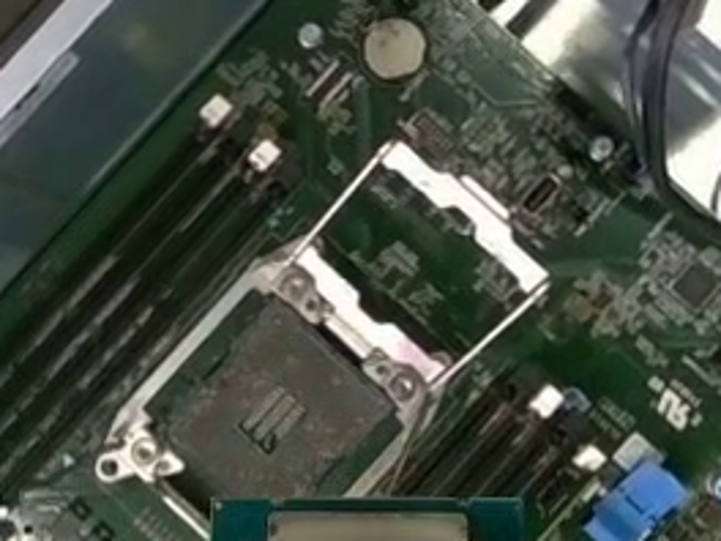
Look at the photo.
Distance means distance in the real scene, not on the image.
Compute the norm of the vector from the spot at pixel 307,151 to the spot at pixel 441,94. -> 4.7 centimeters
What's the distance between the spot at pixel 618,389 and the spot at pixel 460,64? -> 11.6 centimeters
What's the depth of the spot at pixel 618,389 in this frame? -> 35.3 centimeters
